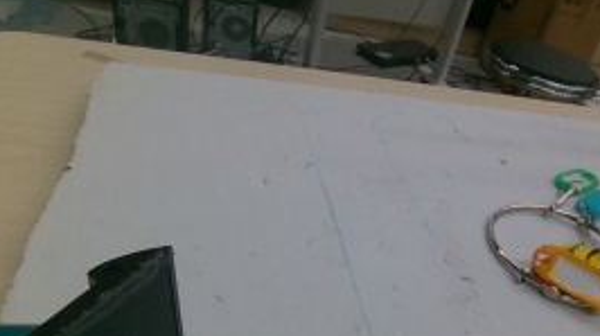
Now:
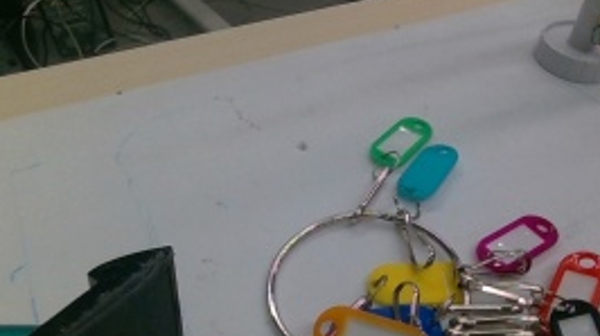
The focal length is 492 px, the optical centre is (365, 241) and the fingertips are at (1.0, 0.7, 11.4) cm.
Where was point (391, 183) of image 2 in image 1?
[572, 201]
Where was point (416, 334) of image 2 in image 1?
out of view
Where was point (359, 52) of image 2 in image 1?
[541, 123]
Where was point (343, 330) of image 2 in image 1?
[555, 262]
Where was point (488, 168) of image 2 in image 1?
out of view
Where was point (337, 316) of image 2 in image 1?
[551, 252]
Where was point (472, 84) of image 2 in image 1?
out of view
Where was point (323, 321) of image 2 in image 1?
[540, 252]
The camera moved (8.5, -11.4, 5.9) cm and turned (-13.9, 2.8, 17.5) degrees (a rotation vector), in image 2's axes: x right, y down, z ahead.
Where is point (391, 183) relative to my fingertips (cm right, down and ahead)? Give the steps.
In image 1: (572, 201)
Lens distortion: small
Without the rotation = (572, 201) rotated by (13.9, -2.8, -17.5) degrees = (516, 18)
Shift in y = 18 - 183 = -165 px
Pixels from centre = 18 - 241 = -223 px
Depth = (focal length * move down - pixels from centre * move ahead) / shift = (492 * (-11.4) - (-223) * 5.9) / (-165) = (-5608.8 - (-1315.7)) / (-165) = -4293.1 / (-165) = 26.0 cm
Right of the camera = (x - centre x) * depth / focal length = (391 - 365) * 26.0 / 492 = 1.4 cm
Down from the camera = (y - centre y) * depth / focal length = (183 - 241) * 26.0 / 492 = -3.1 cm
From the fingertips = (right, down, depth) - fingertips = (1.4, -3.1, 26.0) - (1.0, 0.7, 11.4) = (0.4, -3.8, 14.6) cm
Between the fingers? no
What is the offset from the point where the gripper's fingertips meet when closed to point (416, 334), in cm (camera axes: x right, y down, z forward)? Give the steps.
In image 1: out of view, so can't triangulate
Depth: about 19.2 cm
Right of the camera = (x - centre x) * depth / focal length = (416 - 365) * 19.2 / 492 = 2.0 cm
Down from the camera = (y - centre y) * depth / focal length = (334 - 241) * 19.2 / 492 = 3.6 cm
From the fingertips = (right, down, depth) - fingertips = (2.0, 3.6, 19.2) - (1.0, 0.7, 11.4) = (1.0, 2.9, 7.8) cm
Between the fingers? no
